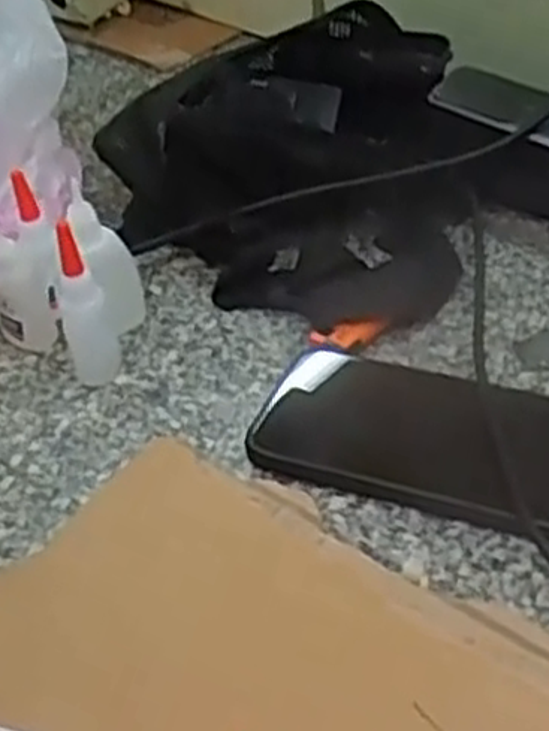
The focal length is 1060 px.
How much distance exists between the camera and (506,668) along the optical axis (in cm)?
39.6

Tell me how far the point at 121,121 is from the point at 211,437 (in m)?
0.217

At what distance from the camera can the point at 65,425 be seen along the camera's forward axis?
0.541 metres

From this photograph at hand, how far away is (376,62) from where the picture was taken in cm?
70.2

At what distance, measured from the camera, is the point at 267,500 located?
18.93 inches

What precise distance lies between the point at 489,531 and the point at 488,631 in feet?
0.175

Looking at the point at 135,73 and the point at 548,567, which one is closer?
the point at 548,567

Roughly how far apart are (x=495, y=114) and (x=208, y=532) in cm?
31.3

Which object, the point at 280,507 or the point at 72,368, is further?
the point at 72,368

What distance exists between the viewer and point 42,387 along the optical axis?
22.30 inches

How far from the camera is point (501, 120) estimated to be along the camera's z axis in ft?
2.014

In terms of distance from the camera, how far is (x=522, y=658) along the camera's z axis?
1.310ft

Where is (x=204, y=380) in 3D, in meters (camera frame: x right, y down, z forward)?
(-0.036, 0.008, 0.556)

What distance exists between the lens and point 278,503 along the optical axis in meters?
0.478

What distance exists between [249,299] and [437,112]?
0.166m

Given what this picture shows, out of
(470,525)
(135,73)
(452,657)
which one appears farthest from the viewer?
(135,73)

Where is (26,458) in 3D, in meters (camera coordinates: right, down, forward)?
(-0.121, 0.045, 0.526)

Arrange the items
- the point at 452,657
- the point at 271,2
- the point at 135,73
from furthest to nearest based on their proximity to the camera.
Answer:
the point at 271,2
the point at 135,73
the point at 452,657

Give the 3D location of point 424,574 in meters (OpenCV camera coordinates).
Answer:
(0.062, 0.086, 0.441)

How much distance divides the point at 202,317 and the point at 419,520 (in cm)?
19.6

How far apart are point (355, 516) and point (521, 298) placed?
18.0 centimetres

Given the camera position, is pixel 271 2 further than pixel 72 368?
Yes

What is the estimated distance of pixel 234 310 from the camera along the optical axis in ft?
1.953
